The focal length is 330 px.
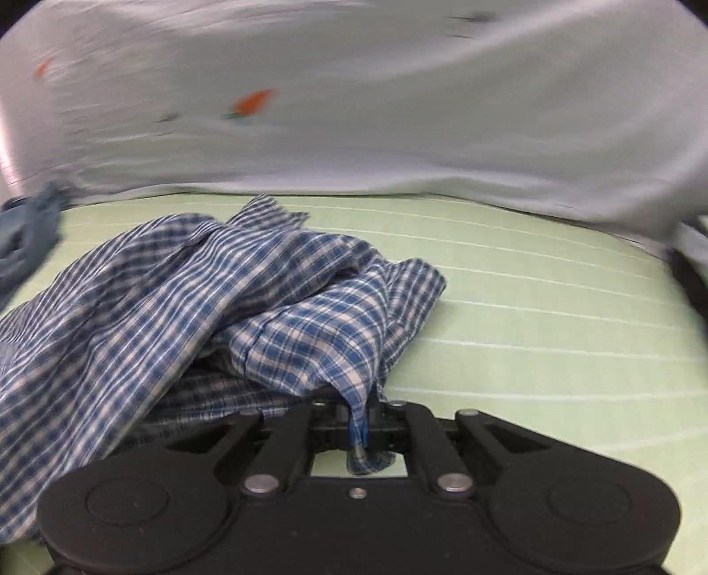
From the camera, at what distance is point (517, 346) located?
24.8 cm

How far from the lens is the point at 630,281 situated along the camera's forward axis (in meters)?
0.318

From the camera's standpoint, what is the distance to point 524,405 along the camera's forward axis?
0.693 ft

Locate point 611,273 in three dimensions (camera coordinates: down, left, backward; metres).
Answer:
(-0.040, -0.313, -0.325)

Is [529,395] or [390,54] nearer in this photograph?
[529,395]

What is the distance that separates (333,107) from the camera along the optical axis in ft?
1.254

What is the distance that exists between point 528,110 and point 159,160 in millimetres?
563

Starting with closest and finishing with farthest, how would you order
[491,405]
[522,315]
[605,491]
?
[605,491] < [491,405] < [522,315]

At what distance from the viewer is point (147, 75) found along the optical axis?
325mm

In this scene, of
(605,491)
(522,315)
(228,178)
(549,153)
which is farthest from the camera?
(228,178)

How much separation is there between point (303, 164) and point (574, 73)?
1.278ft

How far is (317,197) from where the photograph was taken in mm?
403

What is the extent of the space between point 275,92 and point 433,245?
0.984ft

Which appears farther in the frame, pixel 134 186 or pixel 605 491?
pixel 134 186

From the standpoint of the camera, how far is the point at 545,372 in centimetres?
23.1

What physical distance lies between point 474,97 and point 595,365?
0.334m

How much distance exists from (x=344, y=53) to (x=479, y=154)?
0.222 metres

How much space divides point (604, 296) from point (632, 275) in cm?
9.6

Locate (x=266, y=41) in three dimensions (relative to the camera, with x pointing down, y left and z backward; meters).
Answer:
(-0.337, 0.122, -0.309)

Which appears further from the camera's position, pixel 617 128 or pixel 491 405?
pixel 617 128

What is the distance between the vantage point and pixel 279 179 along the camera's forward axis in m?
0.431

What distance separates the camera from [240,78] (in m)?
0.351

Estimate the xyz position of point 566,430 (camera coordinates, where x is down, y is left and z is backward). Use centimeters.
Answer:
(9.1, -15.0, -19.6)
